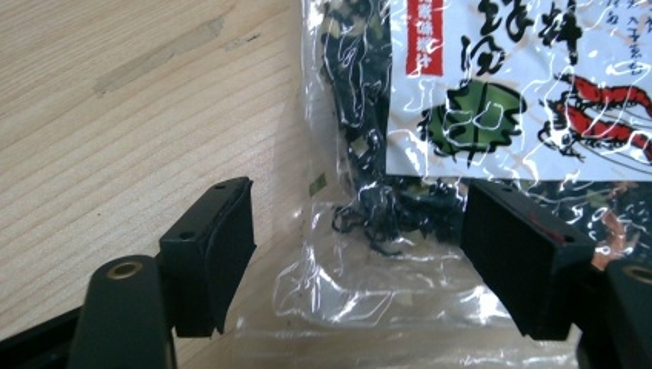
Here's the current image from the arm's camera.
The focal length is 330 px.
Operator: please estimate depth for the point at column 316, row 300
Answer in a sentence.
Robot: It's about 4.5 inches away.
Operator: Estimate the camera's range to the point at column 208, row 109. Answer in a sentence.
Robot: It's 5.4 inches away.
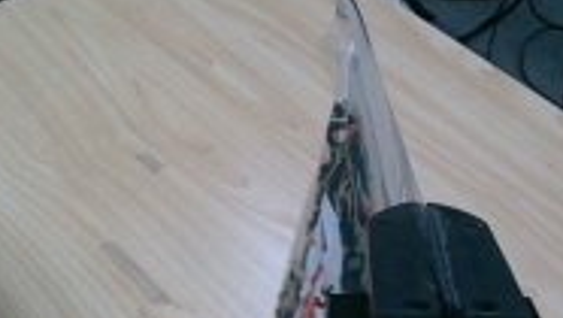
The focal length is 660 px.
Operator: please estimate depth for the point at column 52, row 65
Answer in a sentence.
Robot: It's about 21.5 inches away.
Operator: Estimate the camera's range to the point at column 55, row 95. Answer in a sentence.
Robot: It's 20.7 inches away.
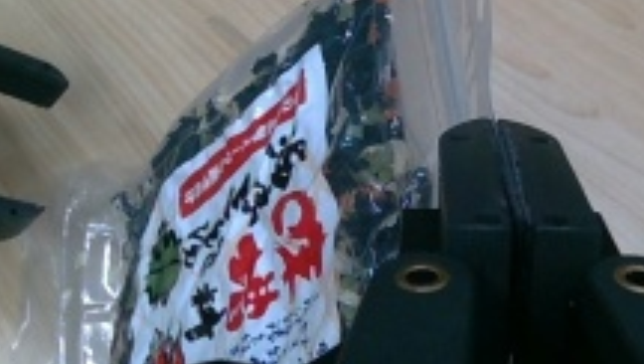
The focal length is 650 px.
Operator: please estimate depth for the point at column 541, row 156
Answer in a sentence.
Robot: It's about 3.9 inches away.
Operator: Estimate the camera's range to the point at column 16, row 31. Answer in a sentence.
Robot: It's 15.2 inches away.
